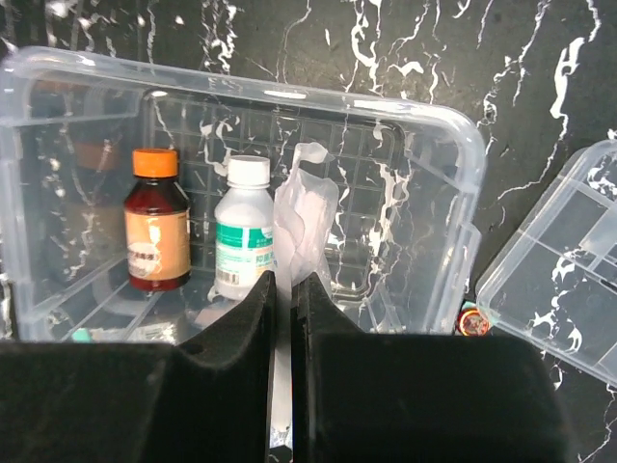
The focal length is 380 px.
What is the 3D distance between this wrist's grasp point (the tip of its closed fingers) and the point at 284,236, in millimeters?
17

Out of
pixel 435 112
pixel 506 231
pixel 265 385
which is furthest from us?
pixel 506 231

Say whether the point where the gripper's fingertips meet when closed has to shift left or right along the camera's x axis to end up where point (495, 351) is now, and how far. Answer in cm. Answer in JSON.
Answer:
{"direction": "right", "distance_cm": 2.4}

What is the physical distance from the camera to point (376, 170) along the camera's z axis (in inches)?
11.29

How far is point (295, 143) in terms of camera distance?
0.925 feet

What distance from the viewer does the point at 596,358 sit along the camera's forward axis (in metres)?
0.334

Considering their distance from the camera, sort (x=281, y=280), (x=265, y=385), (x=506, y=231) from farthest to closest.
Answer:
(x=506, y=231) > (x=281, y=280) > (x=265, y=385)

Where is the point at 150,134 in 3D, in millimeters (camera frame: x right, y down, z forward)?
(-119, -75, 282)

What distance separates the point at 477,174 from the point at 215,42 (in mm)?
200

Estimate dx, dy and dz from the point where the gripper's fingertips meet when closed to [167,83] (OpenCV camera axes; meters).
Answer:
(-0.051, -0.080, 0.007)

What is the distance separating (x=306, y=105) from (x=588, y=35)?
0.750 feet

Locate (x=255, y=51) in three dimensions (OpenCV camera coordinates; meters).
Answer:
(-0.037, -0.128, 0.263)

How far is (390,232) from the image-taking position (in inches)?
11.91

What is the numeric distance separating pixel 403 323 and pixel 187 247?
6.43 inches

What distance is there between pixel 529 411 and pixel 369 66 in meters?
0.270

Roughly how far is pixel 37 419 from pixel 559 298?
37.2 cm

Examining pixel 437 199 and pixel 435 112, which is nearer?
pixel 435 112

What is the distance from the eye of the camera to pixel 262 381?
0.086m

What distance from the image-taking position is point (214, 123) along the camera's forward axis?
27.9cm

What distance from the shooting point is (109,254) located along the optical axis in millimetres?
263

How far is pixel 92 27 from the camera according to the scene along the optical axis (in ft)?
0.853

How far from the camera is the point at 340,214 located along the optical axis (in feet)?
0.979

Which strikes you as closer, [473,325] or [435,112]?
[435,112]

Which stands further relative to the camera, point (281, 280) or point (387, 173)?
point (387, 173)

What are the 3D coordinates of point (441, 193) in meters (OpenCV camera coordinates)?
(0.070, -0.022, 0.201)

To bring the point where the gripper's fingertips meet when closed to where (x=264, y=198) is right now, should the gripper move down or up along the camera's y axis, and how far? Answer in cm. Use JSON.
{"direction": "up", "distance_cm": 4.2}

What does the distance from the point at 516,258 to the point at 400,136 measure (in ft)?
0.453
